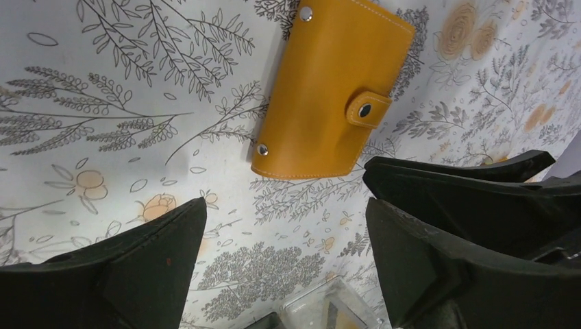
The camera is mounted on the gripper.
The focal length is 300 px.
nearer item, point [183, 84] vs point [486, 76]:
point [183, 84]
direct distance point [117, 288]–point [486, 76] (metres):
0.32
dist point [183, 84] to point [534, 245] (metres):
0.18
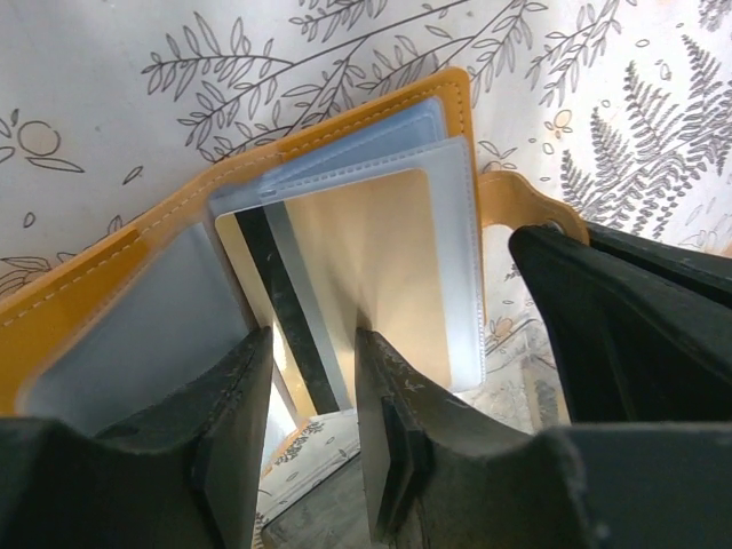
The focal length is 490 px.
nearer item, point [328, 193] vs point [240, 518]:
point [240, 518]
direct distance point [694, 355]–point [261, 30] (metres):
0.12
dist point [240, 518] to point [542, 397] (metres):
0.21
